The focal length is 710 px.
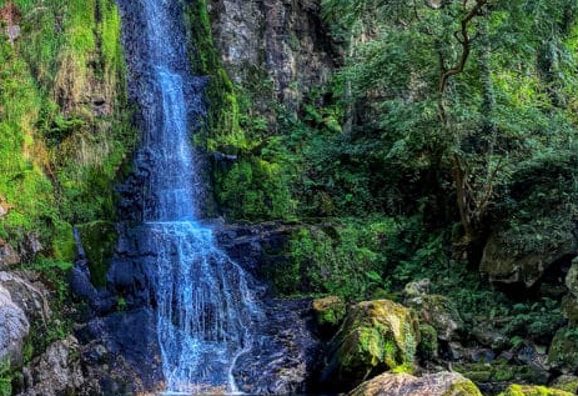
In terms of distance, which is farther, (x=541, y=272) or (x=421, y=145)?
(x=421, y=145)

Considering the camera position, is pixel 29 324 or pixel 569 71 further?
pixel 569 71

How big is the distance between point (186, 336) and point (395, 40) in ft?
25.9

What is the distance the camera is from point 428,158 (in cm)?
1871

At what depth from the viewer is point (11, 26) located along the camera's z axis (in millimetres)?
17211

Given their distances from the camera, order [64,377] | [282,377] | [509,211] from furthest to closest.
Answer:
[509,211]
[282,377]
[64,377]

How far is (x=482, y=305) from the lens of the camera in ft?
50.7

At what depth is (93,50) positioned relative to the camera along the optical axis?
1736 centimetres

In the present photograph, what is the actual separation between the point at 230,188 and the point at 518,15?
7.94 meters

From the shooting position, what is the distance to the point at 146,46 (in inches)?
744

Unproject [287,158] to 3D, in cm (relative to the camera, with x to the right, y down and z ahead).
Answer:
(-8, -111, 2003)

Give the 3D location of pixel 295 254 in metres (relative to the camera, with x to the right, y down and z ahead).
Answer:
(0.11, 1.28, 16.20)

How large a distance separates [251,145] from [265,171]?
0.95m

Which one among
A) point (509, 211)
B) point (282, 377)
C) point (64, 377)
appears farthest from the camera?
point (509, 211)

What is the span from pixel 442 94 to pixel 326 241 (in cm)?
421

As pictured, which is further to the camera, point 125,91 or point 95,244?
point 125,91

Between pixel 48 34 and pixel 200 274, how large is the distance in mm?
7211

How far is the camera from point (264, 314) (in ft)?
48.2

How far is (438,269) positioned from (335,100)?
8337 mm

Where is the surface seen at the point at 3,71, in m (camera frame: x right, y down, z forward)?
(-6.67, -2.94, 16.13)

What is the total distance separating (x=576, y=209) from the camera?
14.8 metres

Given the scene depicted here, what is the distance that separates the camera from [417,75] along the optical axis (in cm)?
1652

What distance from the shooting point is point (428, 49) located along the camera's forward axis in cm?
1577
